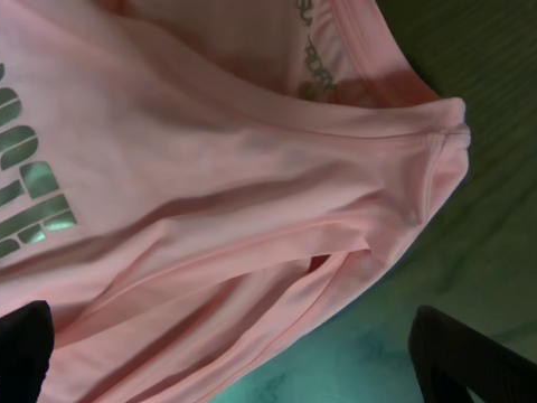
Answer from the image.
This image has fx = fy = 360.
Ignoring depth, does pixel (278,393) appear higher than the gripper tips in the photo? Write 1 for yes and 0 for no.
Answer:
0.
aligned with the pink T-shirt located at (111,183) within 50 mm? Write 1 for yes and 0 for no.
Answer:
0
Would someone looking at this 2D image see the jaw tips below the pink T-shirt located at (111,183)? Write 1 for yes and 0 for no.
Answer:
1.
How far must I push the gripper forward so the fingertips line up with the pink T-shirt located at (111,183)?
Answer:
114 mm.
